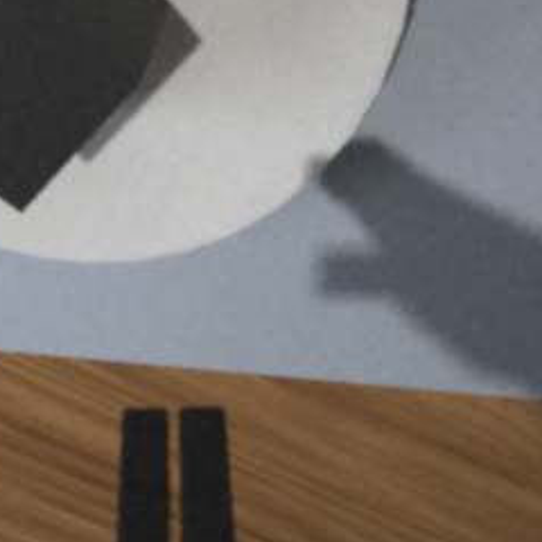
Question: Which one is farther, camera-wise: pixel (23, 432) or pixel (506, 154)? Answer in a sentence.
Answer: Seen from the camera, of pixel (23, 432) and pixel (506, 154) the further one is pixel (23, 432).

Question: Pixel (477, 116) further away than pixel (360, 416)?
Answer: No

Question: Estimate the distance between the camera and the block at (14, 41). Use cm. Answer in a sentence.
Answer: In this image, the depth of the block at (14, 41) is roughly 19.7 cm.

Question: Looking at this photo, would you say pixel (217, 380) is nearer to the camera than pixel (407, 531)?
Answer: Yes

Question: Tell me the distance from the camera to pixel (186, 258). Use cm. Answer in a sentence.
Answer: The photo places pixel (186, 258) at a depth of 30.9 cm.

